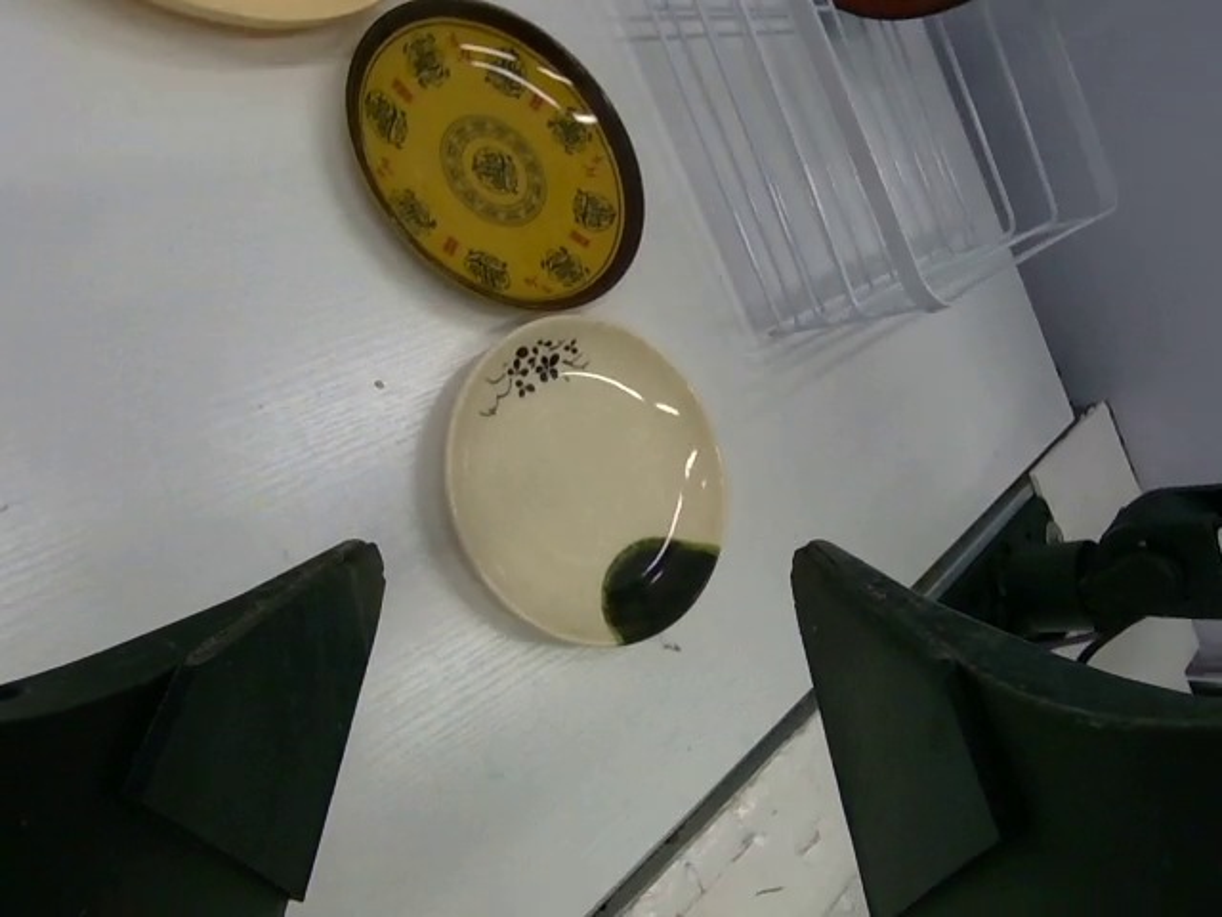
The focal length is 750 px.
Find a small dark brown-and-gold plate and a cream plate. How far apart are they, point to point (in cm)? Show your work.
Small dark brown-and-gold plate: pixel (493, 151), depth ~ 35.1 cm
Cream plate: pixel (583, 459), depth ~ 35.0 cm
Difference in the image plane ~ 15.1 cm
Depth difference = 35.1 - 35.0 = 0.1 cm
Total distance = sqrt(difference in the image plane**2 + depth difference**2) = sqrt(15.1**2 + 0.1**2) = 15.1 cm
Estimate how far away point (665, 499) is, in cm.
37.2
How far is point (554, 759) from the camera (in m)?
0.316
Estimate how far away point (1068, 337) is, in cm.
72.3
